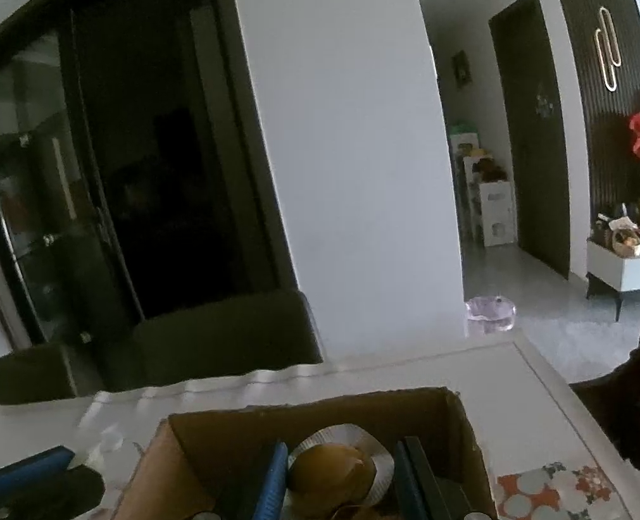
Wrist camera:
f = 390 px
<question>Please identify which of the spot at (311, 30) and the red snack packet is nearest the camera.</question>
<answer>This photo doesn't show any red snack packet.</answer>
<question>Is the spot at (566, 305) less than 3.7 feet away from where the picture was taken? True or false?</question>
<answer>False.</answer>
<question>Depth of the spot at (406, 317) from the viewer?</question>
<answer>4.7 feet.</answer>
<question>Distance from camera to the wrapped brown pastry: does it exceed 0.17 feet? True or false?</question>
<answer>True.</answer>
